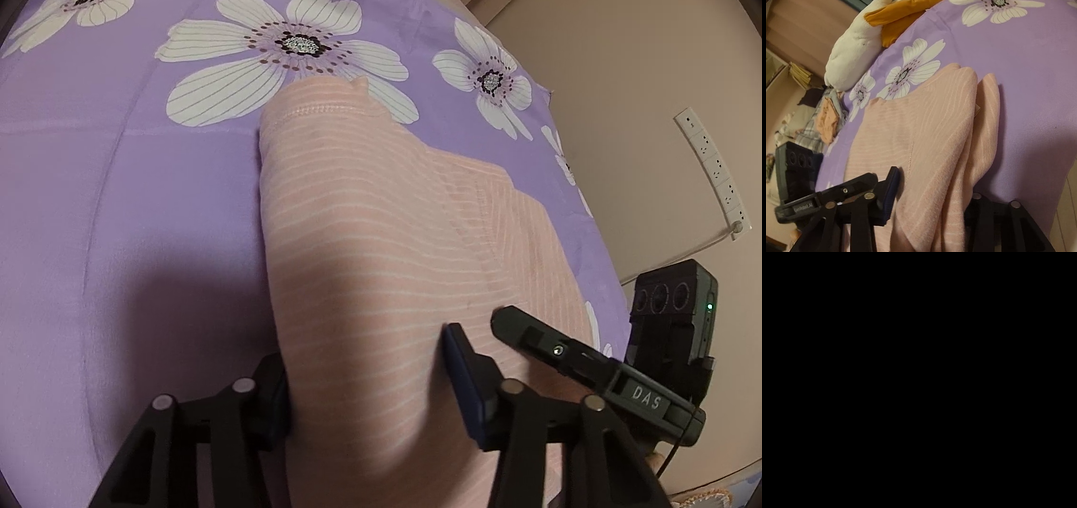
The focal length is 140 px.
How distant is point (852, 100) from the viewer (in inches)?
23.30

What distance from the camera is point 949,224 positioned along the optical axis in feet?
0.20

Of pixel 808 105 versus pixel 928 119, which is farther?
pixel 808 105

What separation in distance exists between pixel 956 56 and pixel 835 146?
0.61m

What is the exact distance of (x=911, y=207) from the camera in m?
0.07

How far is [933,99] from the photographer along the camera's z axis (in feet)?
0.43

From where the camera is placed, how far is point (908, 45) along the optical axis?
35.2 cm

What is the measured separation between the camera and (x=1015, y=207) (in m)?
0.06

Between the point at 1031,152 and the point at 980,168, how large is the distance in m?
0.04

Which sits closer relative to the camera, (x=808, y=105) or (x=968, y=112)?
(x=968, y=112)

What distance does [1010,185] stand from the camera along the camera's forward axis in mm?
72

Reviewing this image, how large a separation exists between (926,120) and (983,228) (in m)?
0.09

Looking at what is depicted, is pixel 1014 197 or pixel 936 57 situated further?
pixel 936 57

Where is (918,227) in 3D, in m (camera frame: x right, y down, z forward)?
(-0.001, 0.055, 0.060)

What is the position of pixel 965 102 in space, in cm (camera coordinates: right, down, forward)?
(3.1, -1.7, 9.4)

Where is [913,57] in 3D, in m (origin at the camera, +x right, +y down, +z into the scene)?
(-0.024, -0.189, 0.345)

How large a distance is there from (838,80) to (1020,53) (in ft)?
2.09

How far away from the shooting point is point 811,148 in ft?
2.79

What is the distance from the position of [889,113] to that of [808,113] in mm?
1513

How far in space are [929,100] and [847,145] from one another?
1.141 feet

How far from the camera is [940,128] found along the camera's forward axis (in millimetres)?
99

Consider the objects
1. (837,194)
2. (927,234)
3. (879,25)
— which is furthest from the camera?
(879,25)

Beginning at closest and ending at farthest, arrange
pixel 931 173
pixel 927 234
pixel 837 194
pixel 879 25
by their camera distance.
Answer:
pixel 927 234 < pixel 931 173 < pixel 837 194 < pixel 879 25
